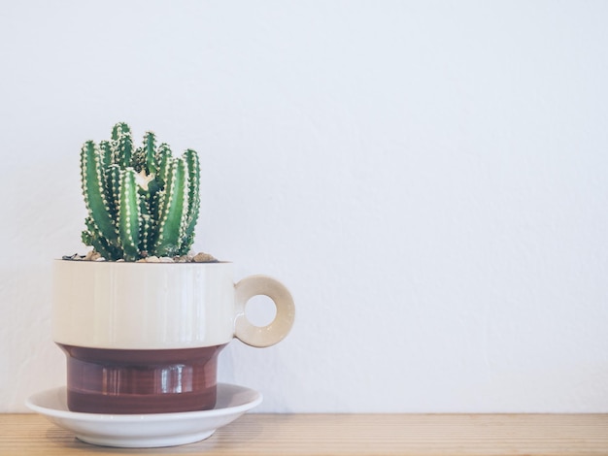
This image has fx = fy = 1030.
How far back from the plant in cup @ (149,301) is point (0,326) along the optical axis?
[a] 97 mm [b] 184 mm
[a]

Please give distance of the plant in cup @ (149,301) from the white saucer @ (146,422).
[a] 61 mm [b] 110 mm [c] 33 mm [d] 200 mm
[a]

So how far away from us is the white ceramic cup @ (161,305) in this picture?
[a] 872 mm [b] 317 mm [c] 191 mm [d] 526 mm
[d]

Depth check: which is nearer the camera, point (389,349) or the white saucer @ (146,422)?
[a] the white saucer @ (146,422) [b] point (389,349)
[a]

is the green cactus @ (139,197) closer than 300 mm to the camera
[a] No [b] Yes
[a]

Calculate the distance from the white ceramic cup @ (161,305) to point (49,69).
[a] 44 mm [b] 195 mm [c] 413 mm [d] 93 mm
[b]

